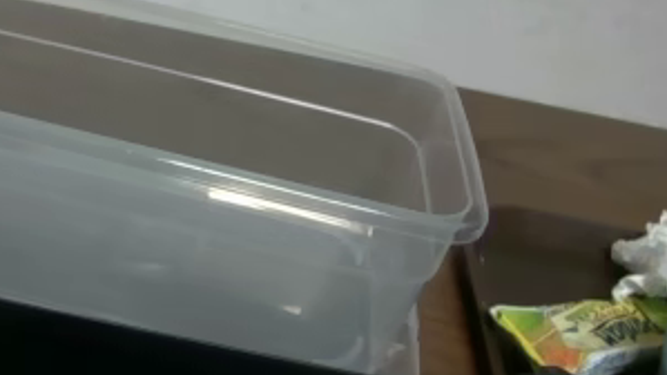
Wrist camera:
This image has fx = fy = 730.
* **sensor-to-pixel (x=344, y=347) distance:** 12.2 in
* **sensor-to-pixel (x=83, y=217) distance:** 10.6 in
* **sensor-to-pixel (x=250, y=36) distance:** 14.2 in
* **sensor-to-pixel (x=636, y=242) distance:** 17.7 in
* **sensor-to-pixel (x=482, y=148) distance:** 21.8 in
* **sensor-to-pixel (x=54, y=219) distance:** 10.7 in
